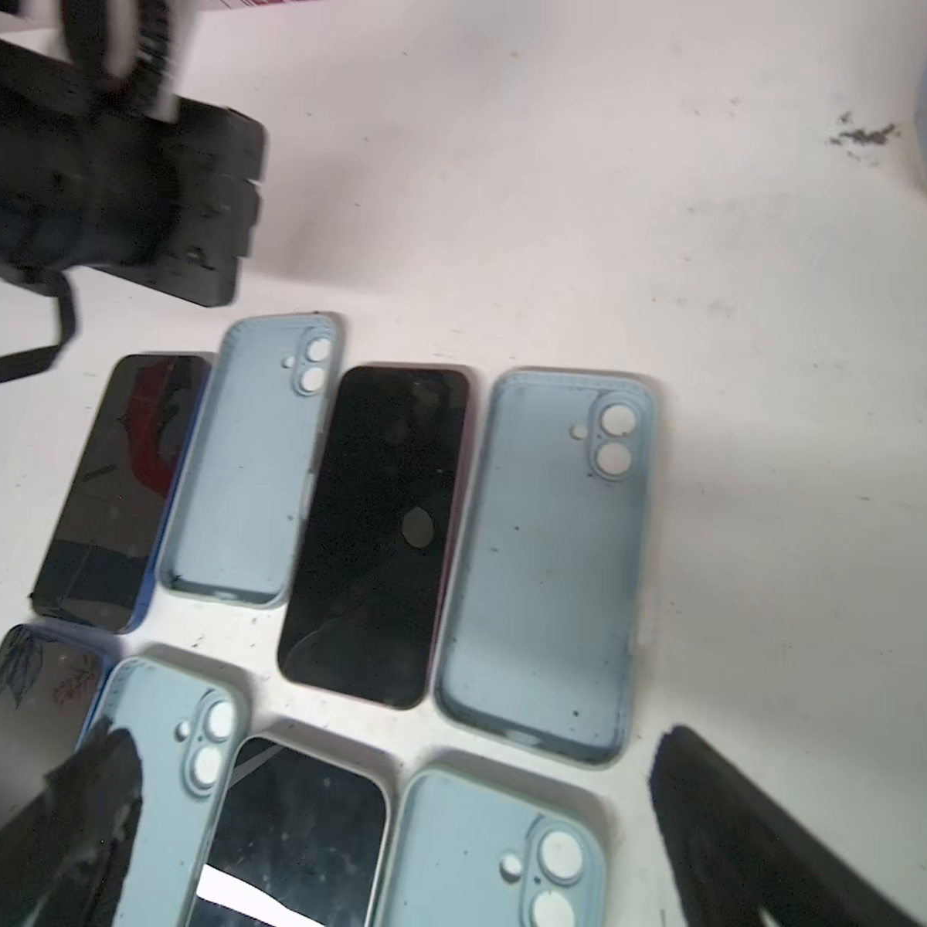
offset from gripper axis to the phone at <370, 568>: left: 0.5 inches; down: 2.5 inches
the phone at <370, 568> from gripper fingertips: 5.8 inches
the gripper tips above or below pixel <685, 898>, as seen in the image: above
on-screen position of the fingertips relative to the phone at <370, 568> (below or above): below
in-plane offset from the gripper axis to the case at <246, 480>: left: 3.1 inches; down: 1.9 inches
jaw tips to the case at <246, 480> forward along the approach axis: 7.2 inches
